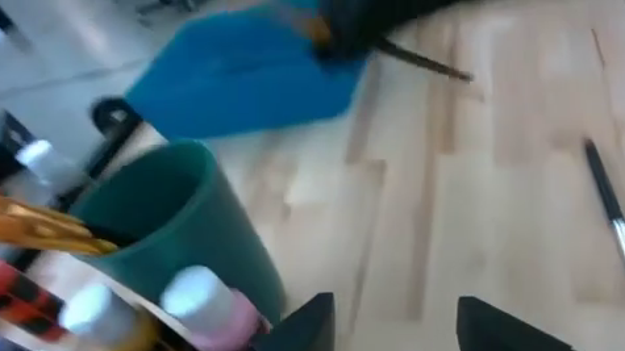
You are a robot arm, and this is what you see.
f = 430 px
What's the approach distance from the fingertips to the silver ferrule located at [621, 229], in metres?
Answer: 0.148 metres.
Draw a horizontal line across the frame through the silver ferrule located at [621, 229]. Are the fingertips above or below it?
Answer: Below.
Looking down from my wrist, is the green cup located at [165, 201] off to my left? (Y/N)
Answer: Y.
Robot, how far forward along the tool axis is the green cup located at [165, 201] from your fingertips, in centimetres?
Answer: 15.4 centimetres.
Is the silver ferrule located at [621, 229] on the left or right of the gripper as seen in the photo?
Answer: Right.
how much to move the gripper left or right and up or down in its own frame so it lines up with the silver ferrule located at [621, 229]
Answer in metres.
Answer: 0.150 metres to the right, 0.028 metres down.
